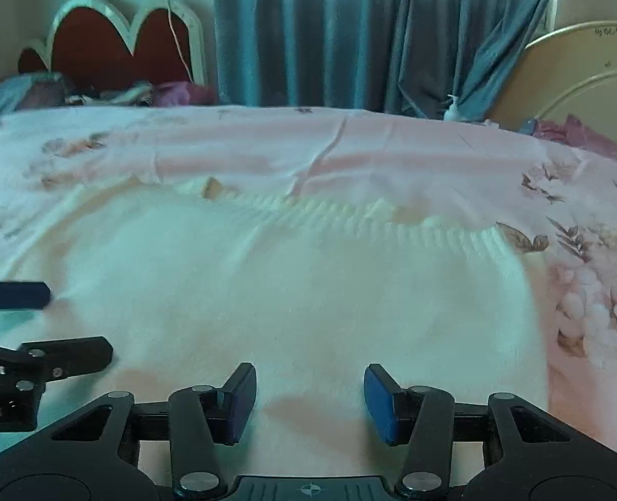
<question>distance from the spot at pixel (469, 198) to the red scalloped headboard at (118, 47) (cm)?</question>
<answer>194.3 cm</answer>
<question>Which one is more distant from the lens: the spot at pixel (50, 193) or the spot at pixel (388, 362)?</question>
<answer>the spot at pixel (50, 193)</answer>
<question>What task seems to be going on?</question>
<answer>The gripper seems to be handling or folding a pale knit garment on a bed.</answer>
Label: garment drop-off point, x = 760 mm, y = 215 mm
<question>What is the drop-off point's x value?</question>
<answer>760 mm</answer>
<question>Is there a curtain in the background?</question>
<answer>Yes, a blue-grey curtain hangs in the background.</answer>
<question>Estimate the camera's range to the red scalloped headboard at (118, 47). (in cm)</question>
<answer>156.3 cm</answer>
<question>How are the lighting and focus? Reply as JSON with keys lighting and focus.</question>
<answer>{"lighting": "dim indoor light", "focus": "slightly soft"}</answer>
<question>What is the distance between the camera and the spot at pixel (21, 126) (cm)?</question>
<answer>54.7 cm</answer>
